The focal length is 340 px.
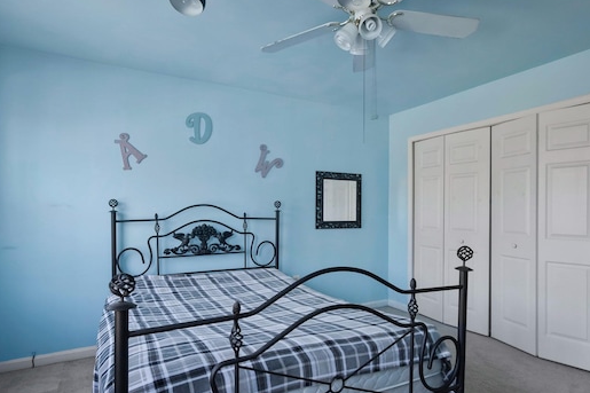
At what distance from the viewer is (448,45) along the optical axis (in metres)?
2.57

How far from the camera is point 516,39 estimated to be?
98.3 inches

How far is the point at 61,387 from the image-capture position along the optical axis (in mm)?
2184

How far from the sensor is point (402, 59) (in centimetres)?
281

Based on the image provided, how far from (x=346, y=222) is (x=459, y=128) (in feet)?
5.10

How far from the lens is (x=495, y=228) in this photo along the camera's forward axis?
10.8 feet

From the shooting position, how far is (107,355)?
135 cm

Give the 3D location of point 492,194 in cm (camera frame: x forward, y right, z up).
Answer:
(334, 191, 2)

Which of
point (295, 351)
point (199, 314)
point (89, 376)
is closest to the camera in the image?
point (295, 351)

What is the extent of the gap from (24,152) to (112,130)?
645mm

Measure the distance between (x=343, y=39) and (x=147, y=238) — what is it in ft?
7.36

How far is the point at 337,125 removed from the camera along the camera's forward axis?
403 centimetres

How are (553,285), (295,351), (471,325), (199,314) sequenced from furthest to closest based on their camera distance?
1. (471,325)
2. (553,285)
3. (199,314)
4. (295,351)

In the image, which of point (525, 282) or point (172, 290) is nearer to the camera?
point (172, 290)

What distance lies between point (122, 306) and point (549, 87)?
11.4 ft

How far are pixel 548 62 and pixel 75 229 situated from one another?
4.09m

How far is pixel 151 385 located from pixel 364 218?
3.36m

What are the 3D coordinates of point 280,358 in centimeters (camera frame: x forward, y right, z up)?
(133, -6, -65)

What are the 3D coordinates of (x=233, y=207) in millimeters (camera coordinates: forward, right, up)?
(3331, -618, -119)

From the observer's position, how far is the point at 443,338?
1.61 meters

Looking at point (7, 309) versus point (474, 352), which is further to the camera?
point (474, 352)

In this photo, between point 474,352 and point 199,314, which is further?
point 474,352

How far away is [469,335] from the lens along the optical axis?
11.1 ft
